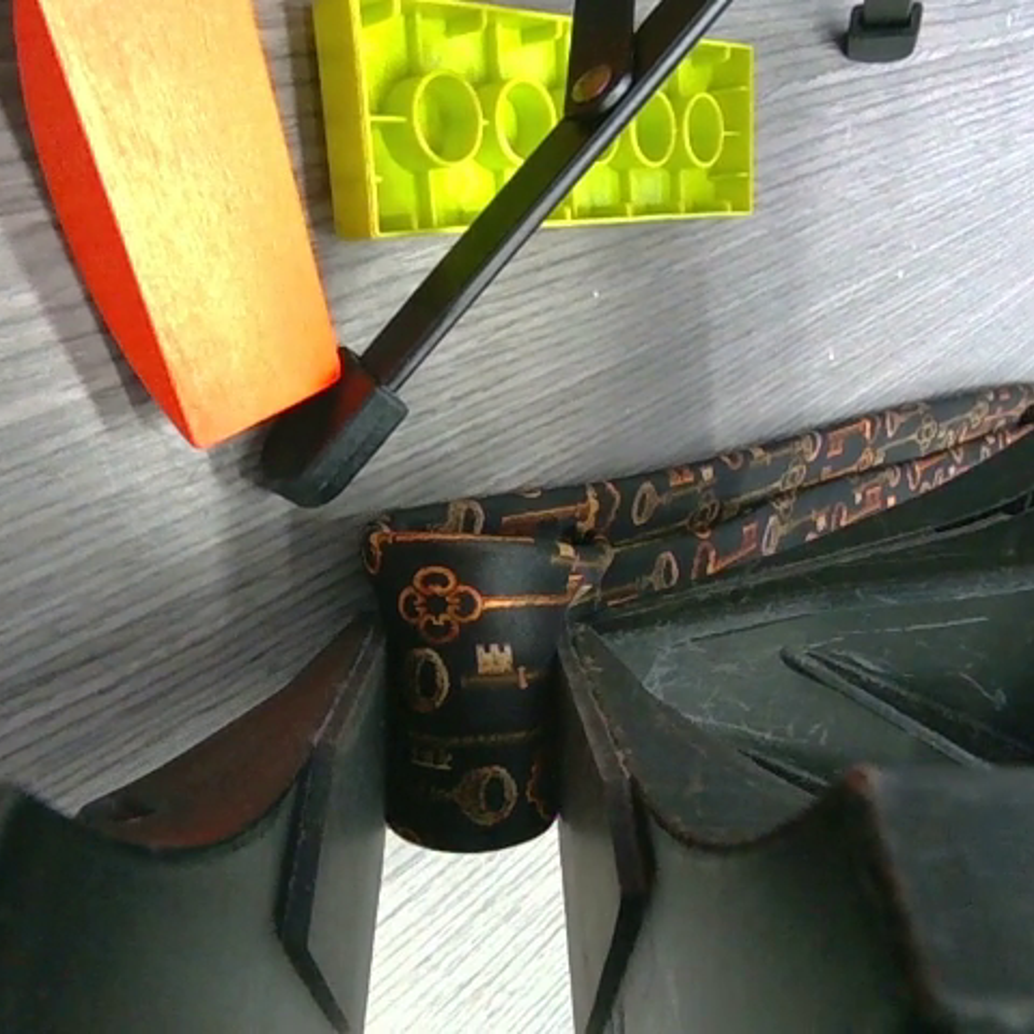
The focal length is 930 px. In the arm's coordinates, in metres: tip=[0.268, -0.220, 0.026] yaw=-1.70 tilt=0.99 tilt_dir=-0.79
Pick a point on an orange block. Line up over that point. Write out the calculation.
Orange block: pixel (143, 70)
Going straight down, the gripper lands at: (406, 616)
Offset right in the picture ≈ -0.053 m
Offset up in the picture ≈ 0.073 m
Picture right, in the arm's axes = (cos(yaw), sin(yaw)) = (cos(-1.70), sin(-1.70)) = (-0.129, -0.992)
Picture up, in the arm's axes = (-sin(yaw), cos(yaw)) = (0.992, -0.129)
Move = offset right × picture right + offset up × picture up = -0.053 × (-0.129, -0.992) + 0.073 × (0.992, -0.129) = (0.079, 0.043) m
New position = tip + move = (0.268, -0.220) + (0.079, 0.043) = (0.347, -0.177) m
Length of the move = √(0.079² + 0.043²) = 0.090 m
Lined up before the move (within 0.02 m)? 0.090 ≥ 0.02, so no
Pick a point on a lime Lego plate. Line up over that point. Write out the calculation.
Lime Lego plate: pixel (440, 70)
Going straight down, the gripper lands at: (406, 616)
Offset right in the picture ≈ -0.007 m (measured in the arm's xy plane; from this camera angle, the point appears right of the landing spot)
Offset up in the picture ≈ 0.084 m
Picture right, in the arm's axes = (cos(yaw), sin(yaw)) = (cos(-1.70), sin(-1.70)) = (-0.129, -0.992)
Picture up, in the arm's axes = (-sin(yaw), cos(yaw)) = (0.992, -0.129)
Move = offset right × picture right + offset up × picture up = -0.007 × (-0.129, -0.992) + 0.084 × (0.992, -0.129) = (0.084, -0.004) m
New position = tip + move = (0.268, -0.220) + (0.084, -0.004) = (0.352, -0.224) m
Length of the move = √(0.084² + (-0.004)²) = 0.084 m
Lined up before the move (within 0.02 m)? 0.084 ≥ 0.02, so no
